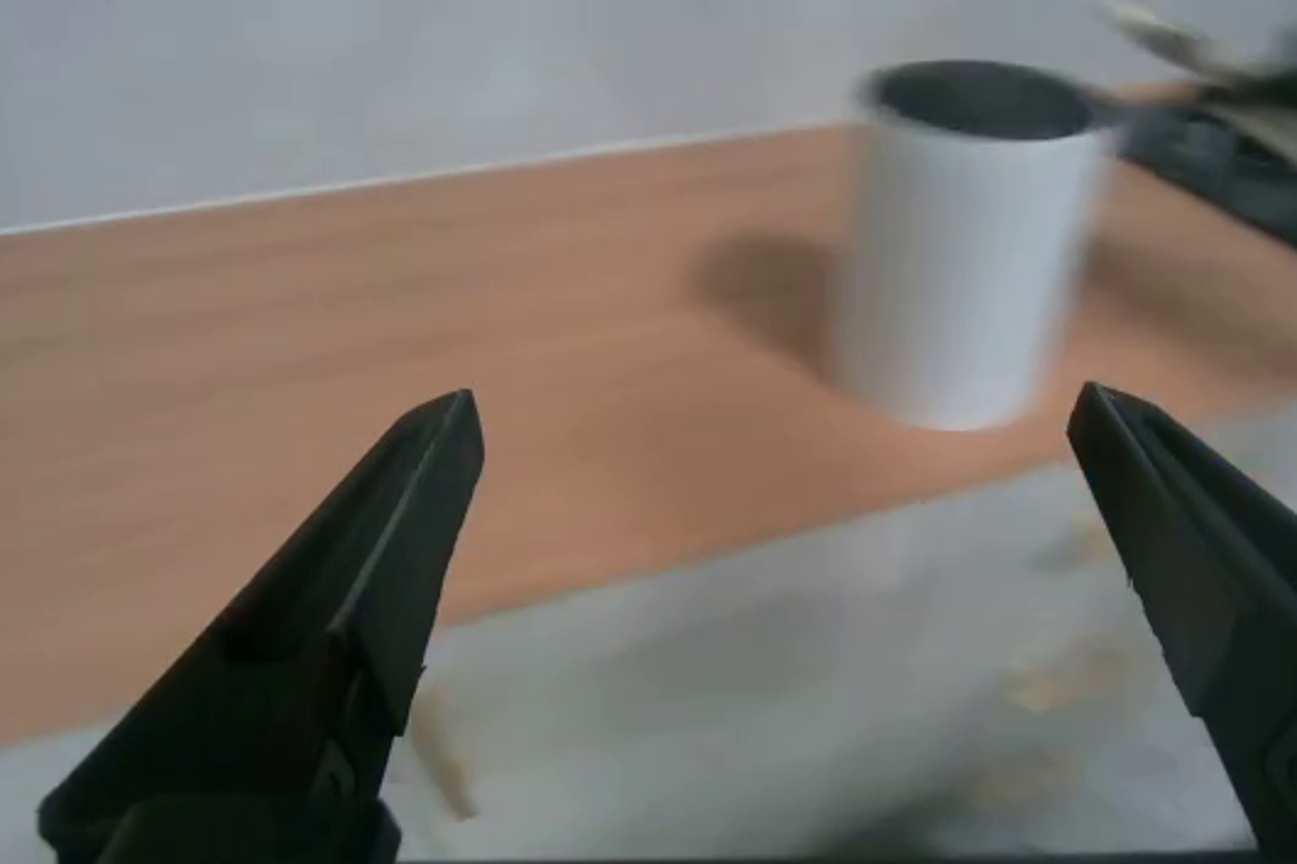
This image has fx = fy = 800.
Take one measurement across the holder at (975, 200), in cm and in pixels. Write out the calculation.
Physical size ≈ 22.8 cm
Edge pixels: (945, 428), (994, 62)
Size in pixels = √((994 - 945)² + (428 - 62)²) = 369 px
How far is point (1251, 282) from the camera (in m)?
0.694
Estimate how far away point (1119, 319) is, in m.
0.644
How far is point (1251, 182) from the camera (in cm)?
84.8
